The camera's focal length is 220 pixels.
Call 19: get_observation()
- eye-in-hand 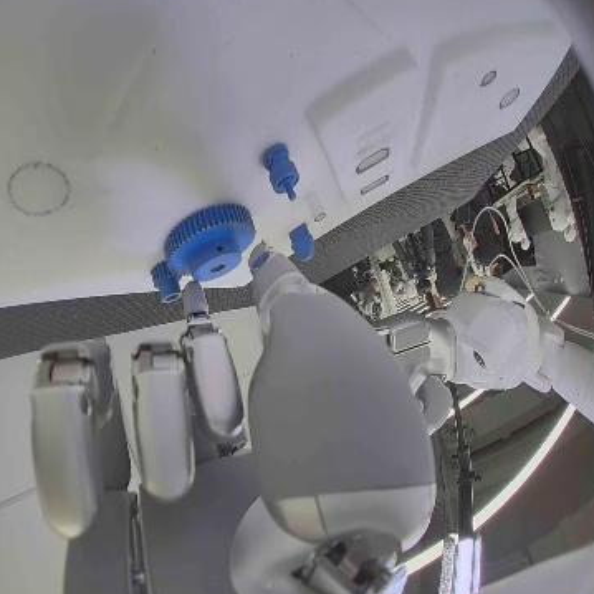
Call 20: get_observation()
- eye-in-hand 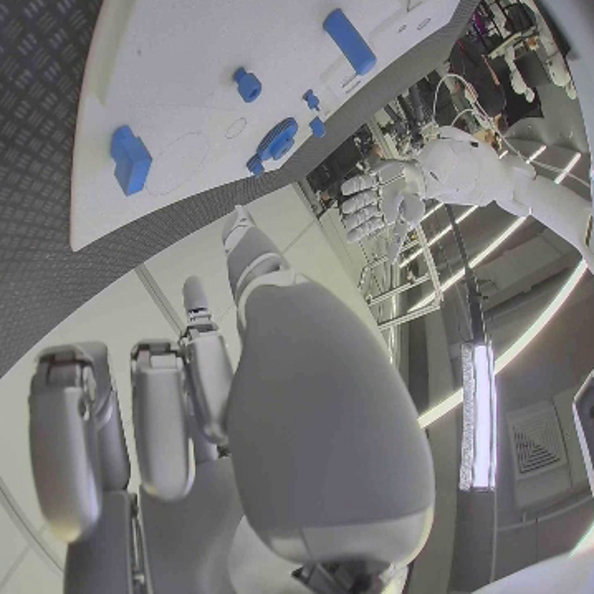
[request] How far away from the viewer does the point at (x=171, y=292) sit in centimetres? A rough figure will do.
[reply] Seen from the camera, the point at (x=171, y=292) lies at a depth of 93 centimeters.
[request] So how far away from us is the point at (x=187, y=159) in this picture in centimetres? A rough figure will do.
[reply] The point at (x=187, y=159) appears at a camera distance of 17 centimeters.
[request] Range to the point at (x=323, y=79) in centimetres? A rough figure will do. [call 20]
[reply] From where the picture was taken, the point at (x=323, y=79) is about 21 centimeters away.
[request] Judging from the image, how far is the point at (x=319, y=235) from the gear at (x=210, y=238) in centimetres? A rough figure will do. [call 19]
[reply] The direct distance between the point at (x=319, y=235) and the gear at (x=210, y=238) works out to 16 centimeters.
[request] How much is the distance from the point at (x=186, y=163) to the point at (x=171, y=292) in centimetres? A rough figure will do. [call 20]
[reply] distance from the point at (x=186, y=163) to the point at (x=171, y=292) is roughly 91 centimeters
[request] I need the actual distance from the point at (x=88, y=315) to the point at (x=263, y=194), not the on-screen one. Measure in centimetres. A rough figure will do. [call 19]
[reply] Measured point to point, the point at (x=88, y=315) and the point at (x=263, y=194) are 18 centimeters apart.
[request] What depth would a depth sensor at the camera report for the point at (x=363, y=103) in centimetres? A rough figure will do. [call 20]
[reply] The point at (x=363, y=103) appears at a camera distance of 43 centimeters.
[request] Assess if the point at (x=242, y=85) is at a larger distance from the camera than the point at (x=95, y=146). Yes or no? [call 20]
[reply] yes
